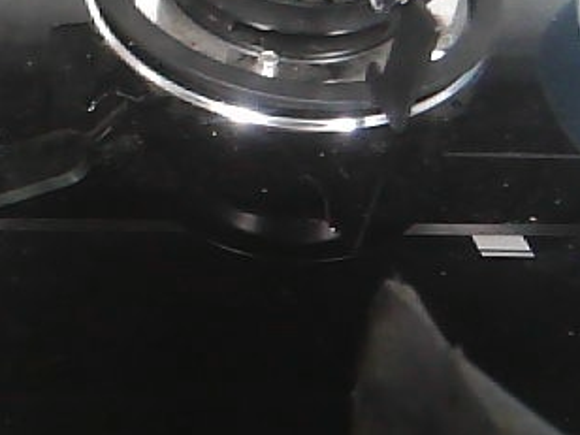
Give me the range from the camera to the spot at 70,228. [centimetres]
around 30.8 centimetres
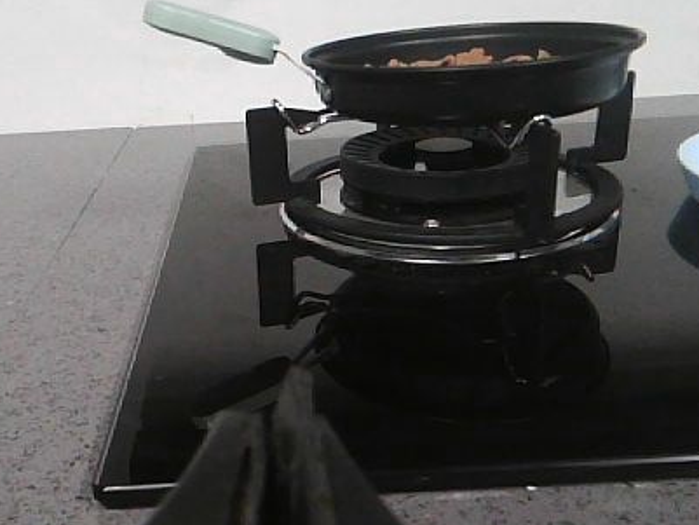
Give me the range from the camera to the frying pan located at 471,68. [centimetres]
around 37.2 centimetres
